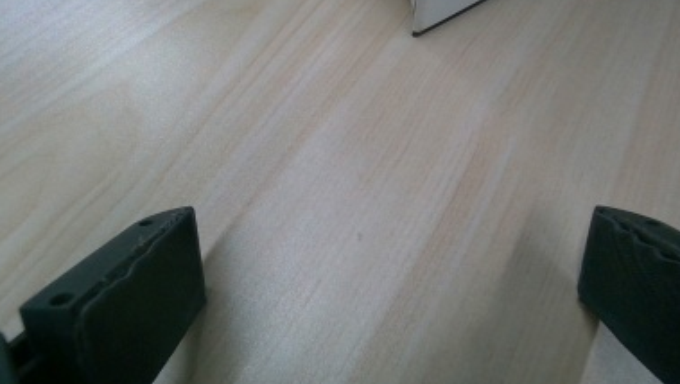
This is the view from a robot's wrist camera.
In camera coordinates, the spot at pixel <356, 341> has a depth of 0.092 meters.
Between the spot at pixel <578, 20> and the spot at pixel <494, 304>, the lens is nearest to the spot at pixel <494, 304>.
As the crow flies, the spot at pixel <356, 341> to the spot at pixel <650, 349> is 0.057 meters.
